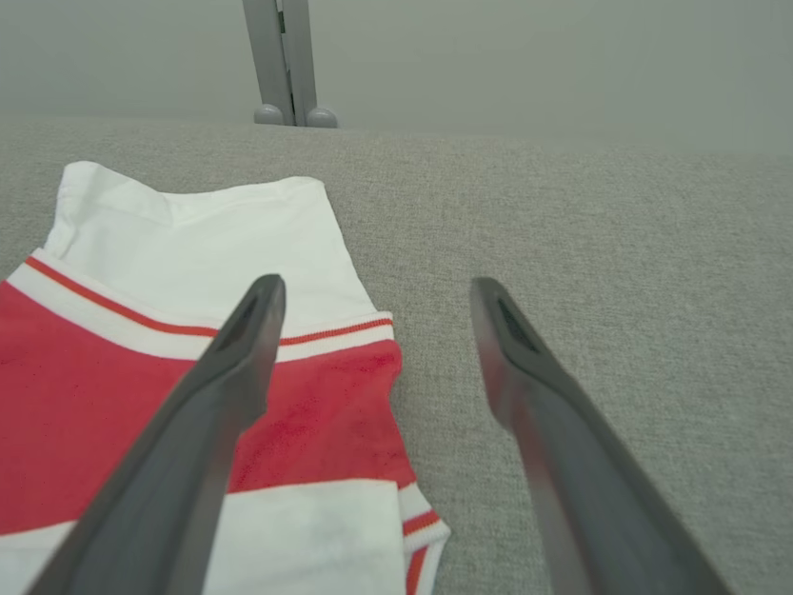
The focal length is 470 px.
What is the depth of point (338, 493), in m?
0.132
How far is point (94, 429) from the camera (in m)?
0.156
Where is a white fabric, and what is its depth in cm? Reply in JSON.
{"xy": [181, 248], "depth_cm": 22.2}
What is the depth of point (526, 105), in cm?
58.0
